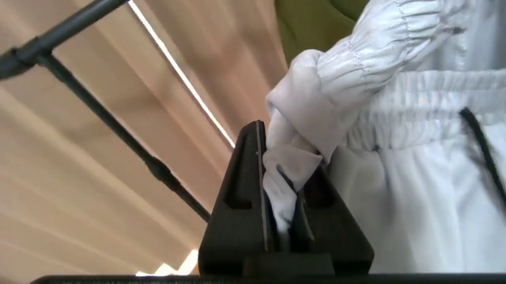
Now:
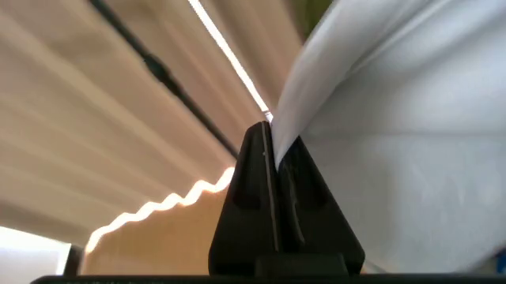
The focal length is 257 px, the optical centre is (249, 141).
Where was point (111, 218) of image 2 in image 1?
out of view
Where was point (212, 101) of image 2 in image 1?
[208, 179]
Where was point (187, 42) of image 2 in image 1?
[187, 130]
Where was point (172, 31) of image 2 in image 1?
[174, 122]
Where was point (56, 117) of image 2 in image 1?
[58, 192]
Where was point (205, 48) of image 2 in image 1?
[203, 136]
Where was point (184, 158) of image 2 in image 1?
[178, 229]
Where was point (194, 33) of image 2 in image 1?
[193, 124]
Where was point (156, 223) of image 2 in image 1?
out of view
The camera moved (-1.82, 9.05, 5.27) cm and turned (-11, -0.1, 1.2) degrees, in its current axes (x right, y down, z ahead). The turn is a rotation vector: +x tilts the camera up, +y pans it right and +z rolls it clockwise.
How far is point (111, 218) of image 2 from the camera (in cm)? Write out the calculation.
In image 1: out of view, so can't triangulate
Depth by eye ≈ 135.1 cm
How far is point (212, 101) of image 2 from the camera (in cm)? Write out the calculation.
In image 1: (208, 179)
Lens distortion: small
Corrected for the turn = (208, 179) rotated by (11, 0.1, -1.2) degrees = (209, 130)
Shift in y = 130 - 101 = 29 px
Pixels from centre = 130 - 141 = -11 px
Depth = (focal length * move down - pixels from centre * move ahead) / shift = (257 * 9.05 - (-11) * 5.27) / 29 = (2325.85 - (-57.97)) / 29 = 2383.82 / 29 = 82.2 cm
